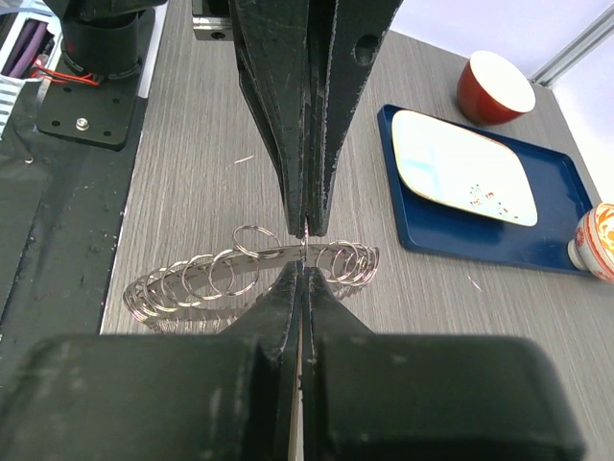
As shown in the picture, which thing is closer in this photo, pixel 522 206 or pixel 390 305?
pixel 390 305

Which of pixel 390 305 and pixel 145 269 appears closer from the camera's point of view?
pixel 145 269

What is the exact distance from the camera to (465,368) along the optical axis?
3.3 centimetres

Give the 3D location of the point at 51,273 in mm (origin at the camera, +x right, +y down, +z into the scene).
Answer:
(-189, 32, 274)

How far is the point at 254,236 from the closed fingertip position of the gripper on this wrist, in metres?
0.21

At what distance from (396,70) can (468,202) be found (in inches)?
9.03

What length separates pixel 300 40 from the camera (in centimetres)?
10.8

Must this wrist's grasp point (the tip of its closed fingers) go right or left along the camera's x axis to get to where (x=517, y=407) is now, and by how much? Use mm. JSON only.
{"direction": "right", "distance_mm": 20}

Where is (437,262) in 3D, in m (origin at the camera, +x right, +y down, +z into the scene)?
(0.145, 0.036, 0.419)

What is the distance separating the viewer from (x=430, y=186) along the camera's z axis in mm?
449

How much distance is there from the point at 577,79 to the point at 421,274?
1.991 ft

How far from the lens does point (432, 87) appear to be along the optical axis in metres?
0.57

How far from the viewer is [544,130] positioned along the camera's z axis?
2.115ft

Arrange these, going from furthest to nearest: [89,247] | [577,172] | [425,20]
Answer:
[425,20] → [577,172] → [89,247]

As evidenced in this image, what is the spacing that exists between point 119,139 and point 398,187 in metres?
0.29

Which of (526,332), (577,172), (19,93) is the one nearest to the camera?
(19,93)

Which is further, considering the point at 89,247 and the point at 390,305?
the point at 390,305

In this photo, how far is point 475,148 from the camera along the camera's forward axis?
19.92 inches

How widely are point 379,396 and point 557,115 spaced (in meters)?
0.83

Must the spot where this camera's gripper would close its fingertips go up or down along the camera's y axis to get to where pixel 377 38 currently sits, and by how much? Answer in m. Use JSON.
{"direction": "up", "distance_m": 0.075}

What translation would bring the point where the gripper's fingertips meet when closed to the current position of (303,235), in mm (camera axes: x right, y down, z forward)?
(1, -16, 10)

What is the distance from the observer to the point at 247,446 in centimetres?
3.9

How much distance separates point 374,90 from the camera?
514mm

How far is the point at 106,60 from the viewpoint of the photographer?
1.093 ft

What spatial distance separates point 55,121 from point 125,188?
0.273ft

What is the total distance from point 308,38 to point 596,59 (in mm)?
828

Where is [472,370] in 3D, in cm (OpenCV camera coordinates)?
(1.4, 1.2, 3.2)
